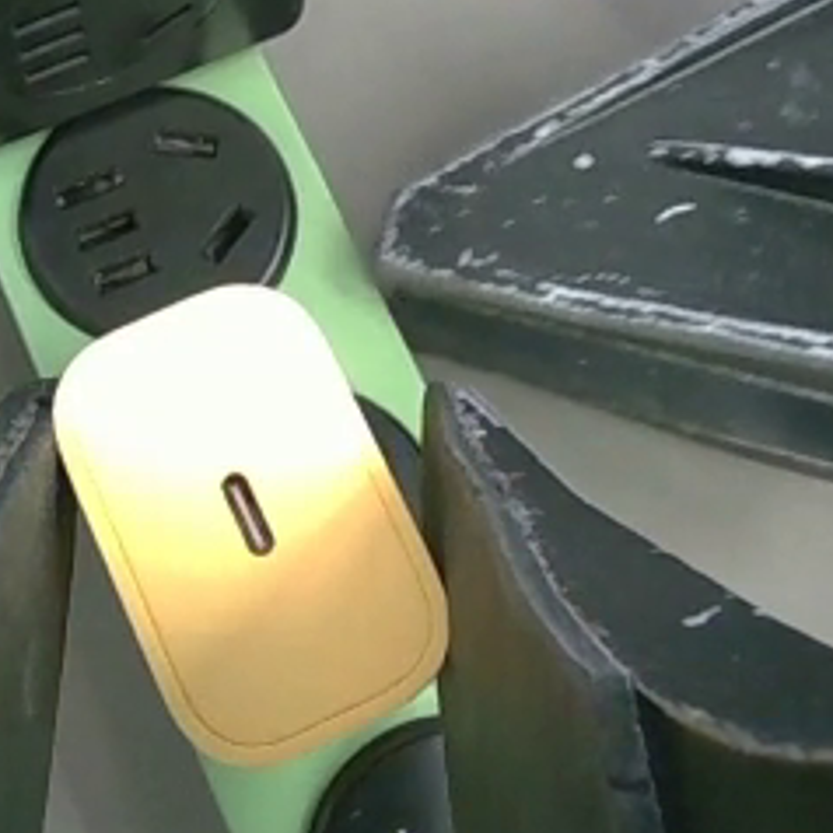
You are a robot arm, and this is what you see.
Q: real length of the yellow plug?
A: 4.1 centimeters
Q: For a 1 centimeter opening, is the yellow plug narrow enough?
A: no
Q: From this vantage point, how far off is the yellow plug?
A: 12.7 centimeters
